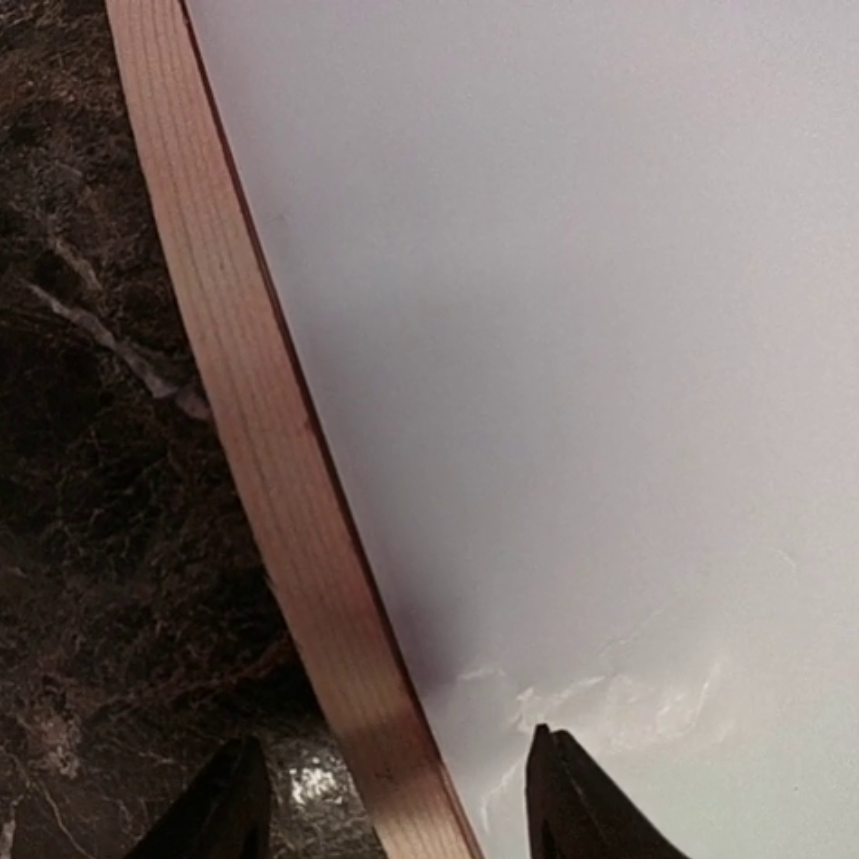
gripper pushed 0.89 inches where it points... still short of the brown backing board near 241,342? yes
To grab the brown backing board near 241,342, do I steer left or right? left
